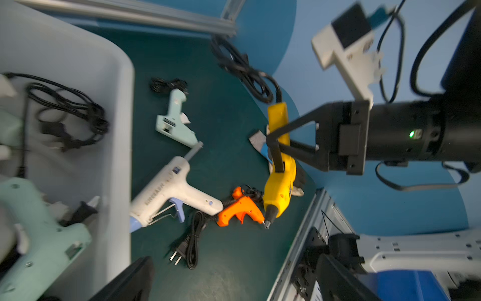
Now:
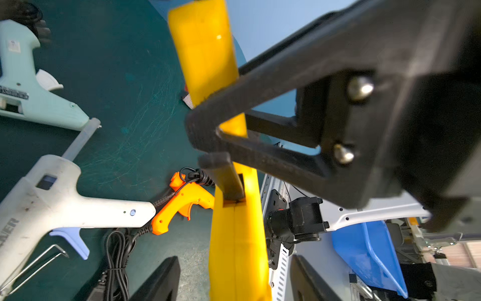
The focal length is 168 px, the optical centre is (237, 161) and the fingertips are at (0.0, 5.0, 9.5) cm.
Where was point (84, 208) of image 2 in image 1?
[188, 190]
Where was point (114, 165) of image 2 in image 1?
[203, 172]
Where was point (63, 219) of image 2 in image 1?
[178, 193]
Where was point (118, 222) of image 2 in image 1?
[201, 206]
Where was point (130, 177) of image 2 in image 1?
[211, 182]
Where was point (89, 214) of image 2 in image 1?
[189, 195]
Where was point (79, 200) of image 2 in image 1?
[186, 185]
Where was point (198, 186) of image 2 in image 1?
[251, 200]
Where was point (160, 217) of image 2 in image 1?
[225, 213]
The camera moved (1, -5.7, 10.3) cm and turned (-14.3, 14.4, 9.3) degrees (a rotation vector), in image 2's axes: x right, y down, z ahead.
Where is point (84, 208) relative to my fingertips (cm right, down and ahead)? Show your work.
Match in image 1: (188, 190)
Lens distortion: small
Without the rotation = (188, 190) rotated by (14.3, -14.4, -9.3) degrees = (141, 160)
Parallax in x = 141 − 84 = 57 px
Pixels from centre = 141 − 237 = -96 px
Depth = (focal length × move right − pixels from centre × move ahead) ÷ parallax = (168 × 1 − (-96) × 10.3) ÷ 57 = (168 − (-988.8)) ÷ 57 = 1156.8 ÷ 57 = 20.3 cm
Right of the camera ≈ -18.5 cm
Down from the camera ≈ 5.3 cm
From the fingertips = (right, down, depth) − fingertips = (-18.5, 5.3, 20.3) − (0.0, 5.0, 9.5) = (-18.5, 0.3, 10.8) cm
Is that point where the fingertips would close? no
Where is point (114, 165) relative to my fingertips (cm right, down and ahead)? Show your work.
Match in image 1: (203, 172)
Lens distortion: small
Without the rotation = (203, 172) rotated by (14.3, -14.4, -9.3) degrees = (154, 138)
Parallax in x = 154 − 114 = 40 px
Pixels from centre = 154 − 237 = -83 px
Depth = (focal length × move right − pixels from centre × move ahead) ÷ parallax = (168 × 1 − (-83) × 10.3) ÷ 40 = (168 − (-854.9)) ÷ 40 = 1022.9 ÷ 40 = 25.6 cm
Right of the camera = (x − centre x) × depth ÷ focal length = (114 − 237) × 25.6 ÷ 168 = -18.7 cm
Down from the camera = (y − centre y) × depth ÷ focal length = (165 − 161) × 25.6 ÷ 168 = 0.6 cm
From the fingertips = (right, down, depth) − fingertips = (-18.7, 0.6, 25.6) − (0.0, 5.0, 9.5) = (-18.7, -4.4, 16.1) cm
Is that point where the fingertips would close? no
